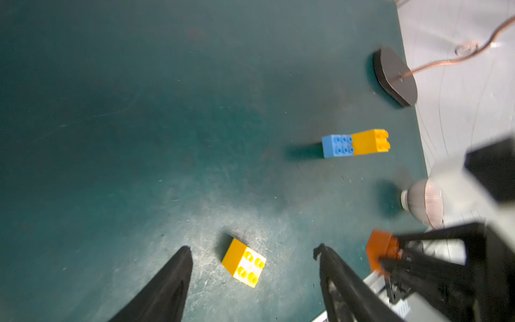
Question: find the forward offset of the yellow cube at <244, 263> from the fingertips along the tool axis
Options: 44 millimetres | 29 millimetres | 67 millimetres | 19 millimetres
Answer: 67 millimetres

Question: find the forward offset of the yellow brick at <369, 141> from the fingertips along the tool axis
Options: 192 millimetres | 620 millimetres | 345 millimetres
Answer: 192 millimetres

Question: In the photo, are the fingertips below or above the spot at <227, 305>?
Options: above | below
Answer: above

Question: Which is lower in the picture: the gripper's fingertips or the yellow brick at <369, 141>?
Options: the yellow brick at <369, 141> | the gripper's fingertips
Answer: the gripper's fingertips

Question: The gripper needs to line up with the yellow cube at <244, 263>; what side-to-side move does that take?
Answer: 12 millimetres to the left

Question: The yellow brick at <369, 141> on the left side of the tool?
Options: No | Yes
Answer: No

